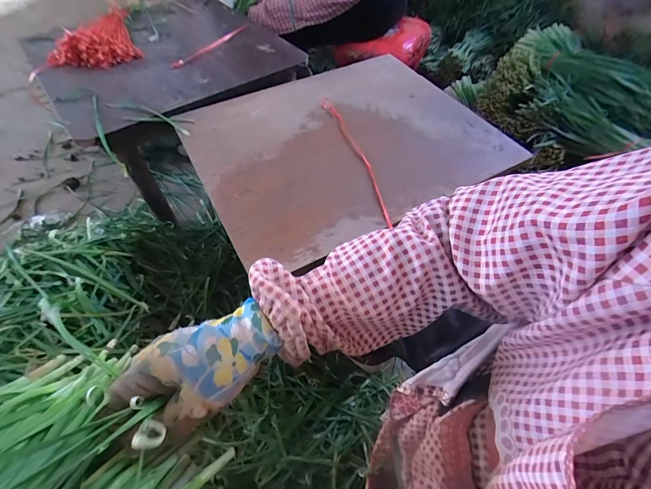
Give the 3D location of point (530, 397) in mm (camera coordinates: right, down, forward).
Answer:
(148, 110, 236)

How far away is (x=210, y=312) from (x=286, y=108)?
1.546 feet

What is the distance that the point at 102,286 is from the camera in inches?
23.65

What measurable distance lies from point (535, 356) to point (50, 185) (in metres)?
1.38

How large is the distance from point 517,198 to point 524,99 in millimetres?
895

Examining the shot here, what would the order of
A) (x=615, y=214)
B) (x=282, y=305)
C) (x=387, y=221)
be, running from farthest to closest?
(x=387, y=221), (x=282, y=305), (x=615, y=214)

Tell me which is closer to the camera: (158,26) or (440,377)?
(440,377)

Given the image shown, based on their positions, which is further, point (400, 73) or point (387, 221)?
point (400, 73)

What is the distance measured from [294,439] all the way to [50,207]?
3.292 ft

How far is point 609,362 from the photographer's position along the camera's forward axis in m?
0.19

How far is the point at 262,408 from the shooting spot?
65.6cm

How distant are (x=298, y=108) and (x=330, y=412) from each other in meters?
0.64

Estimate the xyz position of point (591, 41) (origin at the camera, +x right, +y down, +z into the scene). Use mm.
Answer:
(984, -749, 1207)

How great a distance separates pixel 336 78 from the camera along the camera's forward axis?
0.77 metres

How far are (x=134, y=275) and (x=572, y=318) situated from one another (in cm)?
71.0

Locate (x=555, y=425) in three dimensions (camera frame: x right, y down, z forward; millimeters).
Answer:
(149, 117, 212)

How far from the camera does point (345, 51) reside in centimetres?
104.6

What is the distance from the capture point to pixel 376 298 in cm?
27.3

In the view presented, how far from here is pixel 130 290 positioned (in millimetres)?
628

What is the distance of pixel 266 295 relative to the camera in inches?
9.93

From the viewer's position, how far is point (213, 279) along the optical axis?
31.52 inches

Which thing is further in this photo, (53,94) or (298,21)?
(298,21)

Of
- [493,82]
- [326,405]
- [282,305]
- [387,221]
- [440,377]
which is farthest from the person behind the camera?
[493,82]
